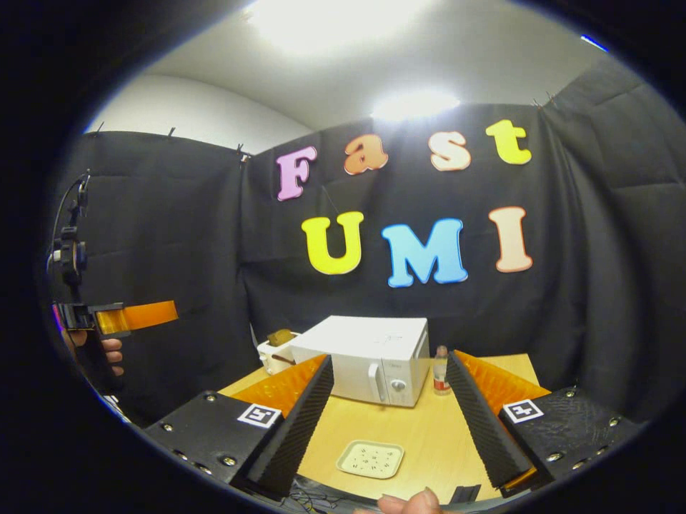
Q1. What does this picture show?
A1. A wide-angle view past two gripper jaws shows a wooden table with a white microwave, a bottle and a small tray, in front of a black curtain with colourful letters reading "Fast UMI".

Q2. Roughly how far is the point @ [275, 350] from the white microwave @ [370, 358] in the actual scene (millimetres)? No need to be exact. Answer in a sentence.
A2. In the real scene, the point @ [275, 350] and the white microwave @ [370, 358] are separated by 393 millimetres, point to point.

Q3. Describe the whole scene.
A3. A fisheye camera looks between two black and orange gripper jaws at a light wooden table holding a white microwave, a clear bottle and a small pale tray. Black curtains hang around the table, with colourful letters spelling "Fast UMI" on the back one. Part of a hand shows at the bottom edge, and another hand holds a device at the left.

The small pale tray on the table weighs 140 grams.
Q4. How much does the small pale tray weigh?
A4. 140 grams

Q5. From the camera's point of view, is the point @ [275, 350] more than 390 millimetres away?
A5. yep

